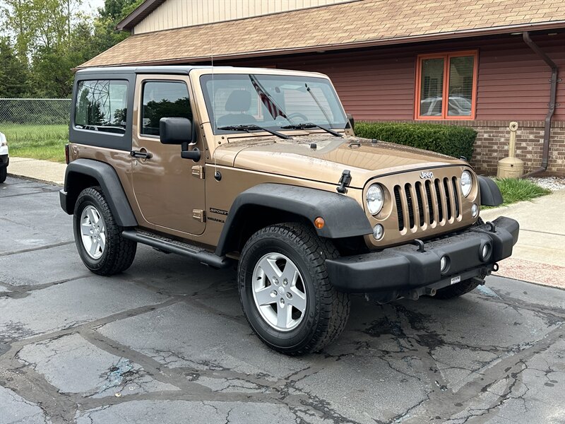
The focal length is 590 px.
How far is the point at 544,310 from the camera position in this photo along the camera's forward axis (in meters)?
4.84

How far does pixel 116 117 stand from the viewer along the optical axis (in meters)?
5.44

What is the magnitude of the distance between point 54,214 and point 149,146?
4870 millimetres

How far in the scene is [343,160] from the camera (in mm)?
3988

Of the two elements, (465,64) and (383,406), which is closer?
(383,406)

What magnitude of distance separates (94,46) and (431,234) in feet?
154

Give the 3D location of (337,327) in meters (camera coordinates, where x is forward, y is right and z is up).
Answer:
(3.73, 0.34, -0.72)

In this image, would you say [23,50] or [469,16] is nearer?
[469,16]

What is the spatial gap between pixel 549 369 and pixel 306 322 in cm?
157

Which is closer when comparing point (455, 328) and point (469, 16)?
point (455, 328)

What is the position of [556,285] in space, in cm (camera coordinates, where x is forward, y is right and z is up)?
(545, 252, -68)

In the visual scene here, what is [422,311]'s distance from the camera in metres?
4.80

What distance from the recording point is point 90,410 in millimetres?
3262

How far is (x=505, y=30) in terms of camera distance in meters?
11.0

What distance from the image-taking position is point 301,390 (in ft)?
11.5

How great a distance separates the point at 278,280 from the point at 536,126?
31.4 feet

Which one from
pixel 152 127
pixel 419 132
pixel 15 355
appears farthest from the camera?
pixel 419 132

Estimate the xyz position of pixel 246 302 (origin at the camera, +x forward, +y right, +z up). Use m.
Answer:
(4.15, -0.25, -0.63)

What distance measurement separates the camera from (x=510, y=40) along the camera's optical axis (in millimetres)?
11914

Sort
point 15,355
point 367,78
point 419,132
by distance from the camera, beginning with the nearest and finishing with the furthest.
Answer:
point 15,355
point 419,132
point 367,78

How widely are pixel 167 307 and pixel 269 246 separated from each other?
56.9 inches

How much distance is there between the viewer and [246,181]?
4.21 m

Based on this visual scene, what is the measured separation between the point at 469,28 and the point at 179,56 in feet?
30.0
